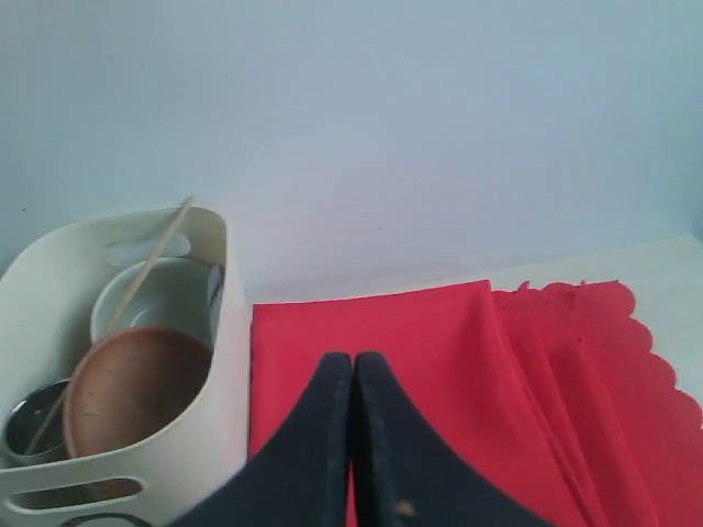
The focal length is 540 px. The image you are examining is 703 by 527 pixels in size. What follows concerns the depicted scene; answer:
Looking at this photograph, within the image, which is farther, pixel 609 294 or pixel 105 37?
pixel 609 294

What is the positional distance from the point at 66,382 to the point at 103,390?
1.87 inches

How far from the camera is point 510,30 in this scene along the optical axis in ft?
1.412

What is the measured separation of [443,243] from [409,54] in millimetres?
201

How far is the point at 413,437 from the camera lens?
0.082 metres

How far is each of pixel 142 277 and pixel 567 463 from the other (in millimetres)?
360

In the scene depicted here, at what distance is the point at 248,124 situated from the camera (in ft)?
1.479

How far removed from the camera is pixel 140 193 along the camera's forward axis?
47.6 cm

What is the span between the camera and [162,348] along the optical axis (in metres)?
0.432

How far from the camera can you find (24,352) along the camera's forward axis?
430 mm

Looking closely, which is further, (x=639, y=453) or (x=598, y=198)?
(x=598, y=198)

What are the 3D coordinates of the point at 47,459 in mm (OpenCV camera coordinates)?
(-202, 145, 366)

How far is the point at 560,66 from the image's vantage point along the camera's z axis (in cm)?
45.5

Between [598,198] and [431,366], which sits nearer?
[431,366]

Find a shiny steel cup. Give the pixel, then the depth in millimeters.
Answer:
(28, 422), 397 millimeters

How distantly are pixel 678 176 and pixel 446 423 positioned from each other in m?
0.345

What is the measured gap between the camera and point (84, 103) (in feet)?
1.388

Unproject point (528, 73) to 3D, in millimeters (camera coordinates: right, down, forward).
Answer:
(150, -142, 454)
